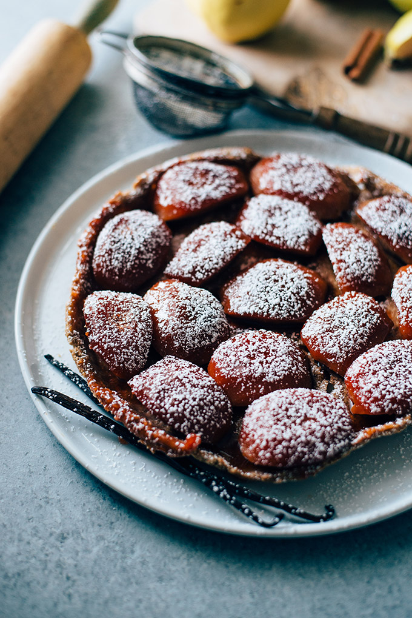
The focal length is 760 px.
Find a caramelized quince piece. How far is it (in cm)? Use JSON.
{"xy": [294, 429], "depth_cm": 40.2}
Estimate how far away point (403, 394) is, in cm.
41.1
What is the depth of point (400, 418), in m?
0.412
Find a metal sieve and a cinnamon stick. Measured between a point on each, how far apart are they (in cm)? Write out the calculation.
Metal sieve: pixel (183, 84), depth ≈ 53.8 cm
Cinnamon stick: pixel (363, 54), depth ≈ 59.8 cm
Difference in the image plane ≈ 14.5 cm
Depth difference = 59.8 − 53.8 = 6.0 cm
Total distance = √(difference in the image plane² + depth difference²) = √(14.5² + 6.0²) = 15.7 cm
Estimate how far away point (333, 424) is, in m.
0.406
